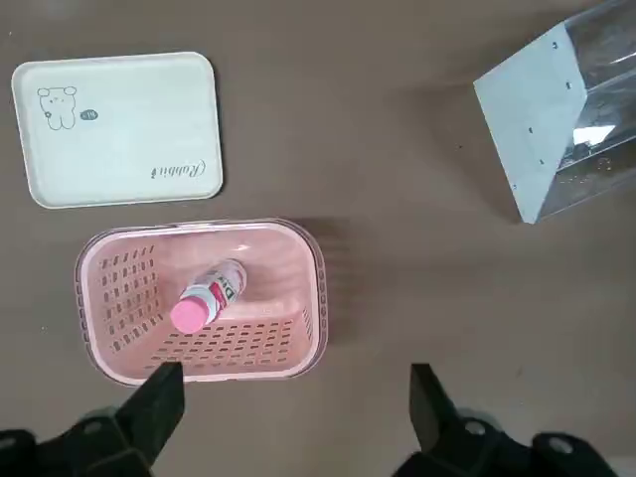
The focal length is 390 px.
The pink cap on the left side of the tool?
Answer:
Yep.
What is the distance between the camera and the bottle? (in centimetres)
Answer:
48.4 centimeters.
How far must the end effector move forward until its tips are level with the pink cap? (in centimetres)
Answer:
26.8 centimeters.
What's the lateral misalignment of the bottle relative to the jaws? (in centimetres)
Answer:
12.6 centimeters to the left.
